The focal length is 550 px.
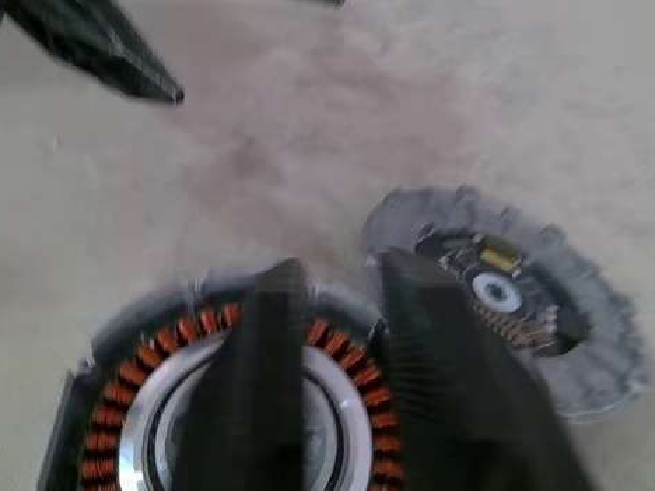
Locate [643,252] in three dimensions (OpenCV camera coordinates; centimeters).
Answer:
(11.2, 0.2, 20.1)

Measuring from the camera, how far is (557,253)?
0.641ft

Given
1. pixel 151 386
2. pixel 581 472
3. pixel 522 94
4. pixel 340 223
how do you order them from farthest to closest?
1. pixel 522 94
2. pixel 340 223
3. pixel 151 386
4. pixel 581 472

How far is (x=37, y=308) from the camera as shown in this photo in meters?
0.18

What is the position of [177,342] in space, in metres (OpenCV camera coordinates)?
(-0.041, 0.026, 0.150)

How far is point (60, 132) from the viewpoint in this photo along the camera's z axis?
0.23 metres

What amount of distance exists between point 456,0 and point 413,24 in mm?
42

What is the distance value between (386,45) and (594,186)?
0.412ft

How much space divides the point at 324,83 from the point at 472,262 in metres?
0.12

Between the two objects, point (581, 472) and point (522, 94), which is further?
point (522, 94)

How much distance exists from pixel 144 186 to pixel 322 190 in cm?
7.0

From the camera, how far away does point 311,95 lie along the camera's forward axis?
252mm

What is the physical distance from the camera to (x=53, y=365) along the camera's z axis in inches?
6.51

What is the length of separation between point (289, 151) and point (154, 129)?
2.37 inches

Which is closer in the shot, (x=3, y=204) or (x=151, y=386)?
(x=151, y=386)

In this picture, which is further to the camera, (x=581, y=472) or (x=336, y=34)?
(x=336, y=34)

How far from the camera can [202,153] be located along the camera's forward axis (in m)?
0.22

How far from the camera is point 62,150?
8.73 inches

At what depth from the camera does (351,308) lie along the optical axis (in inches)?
5.96

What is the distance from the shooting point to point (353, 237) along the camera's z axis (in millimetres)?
198

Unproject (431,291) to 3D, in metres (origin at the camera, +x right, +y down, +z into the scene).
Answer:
(0.016, 0.007, 0.086)

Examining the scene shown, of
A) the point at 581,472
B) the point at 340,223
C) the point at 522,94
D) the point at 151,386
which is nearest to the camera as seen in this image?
the point at 581,472

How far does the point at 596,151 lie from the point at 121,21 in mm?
192
